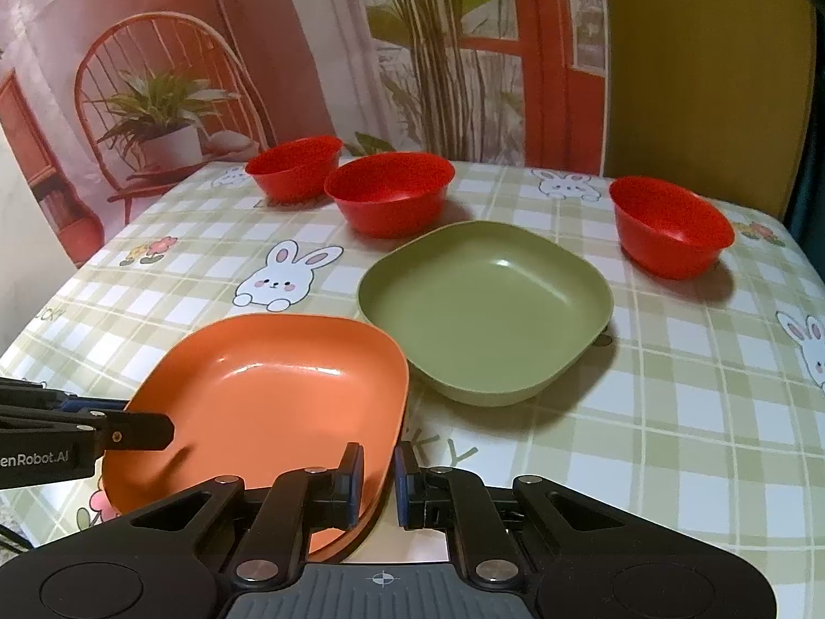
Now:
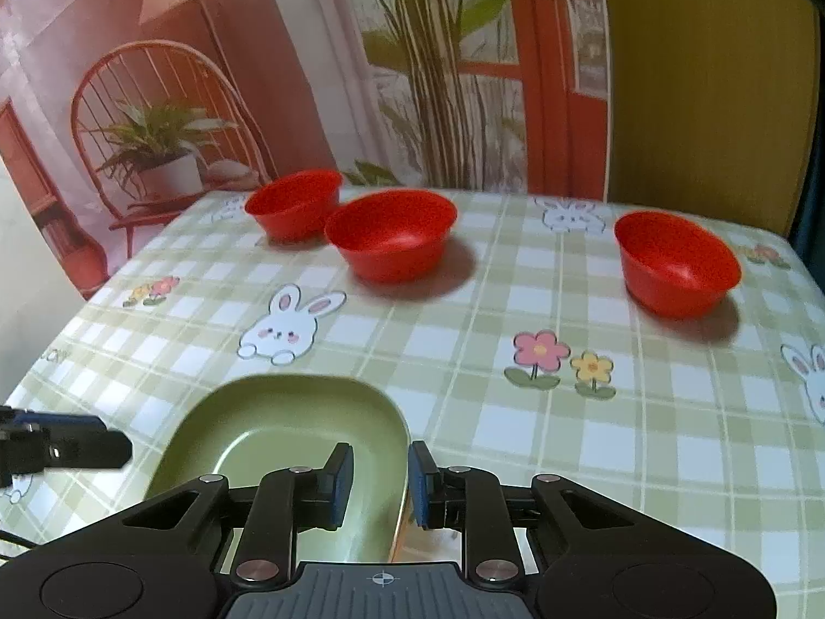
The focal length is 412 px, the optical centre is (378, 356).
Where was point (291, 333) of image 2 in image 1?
[287, 283]
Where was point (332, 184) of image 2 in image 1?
[332, 148]
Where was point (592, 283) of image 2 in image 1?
[588, 243]
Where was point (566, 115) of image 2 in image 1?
[564, 91]
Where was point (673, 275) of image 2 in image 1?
[667, 237]
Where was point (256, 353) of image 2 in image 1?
[251, 301]
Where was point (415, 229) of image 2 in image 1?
[414, 187]
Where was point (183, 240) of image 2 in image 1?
[182, 204]
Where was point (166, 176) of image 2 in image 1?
[166, 146]
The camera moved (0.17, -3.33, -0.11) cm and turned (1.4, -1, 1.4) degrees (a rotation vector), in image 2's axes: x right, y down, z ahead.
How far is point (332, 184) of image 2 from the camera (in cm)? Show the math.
Same point in image 1: (332, 148)
Lens distortion: too large to triangulate
Estimated depth ~ 45.9 cm
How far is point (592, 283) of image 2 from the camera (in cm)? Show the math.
Same point in image 1: (588, 243)
Lens distortion: too large to triangulate
Estimated depth ~ 32.7 cm
